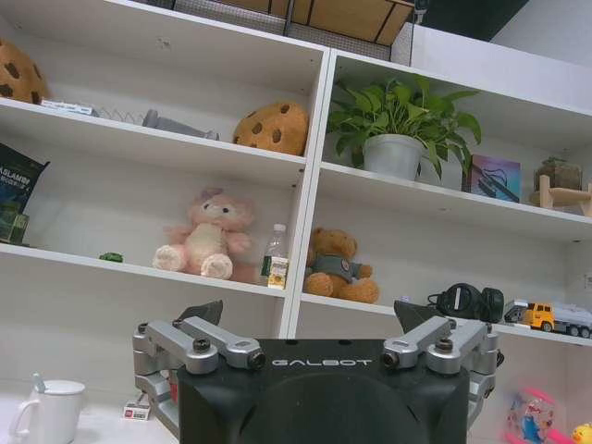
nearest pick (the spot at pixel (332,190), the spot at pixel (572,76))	spot at pixel (332,190)
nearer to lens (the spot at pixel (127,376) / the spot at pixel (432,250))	spot at pixel (127,376)
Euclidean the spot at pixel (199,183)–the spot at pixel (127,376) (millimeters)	587
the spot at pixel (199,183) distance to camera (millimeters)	1120
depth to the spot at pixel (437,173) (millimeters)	1205
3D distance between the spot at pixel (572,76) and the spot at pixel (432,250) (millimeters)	999
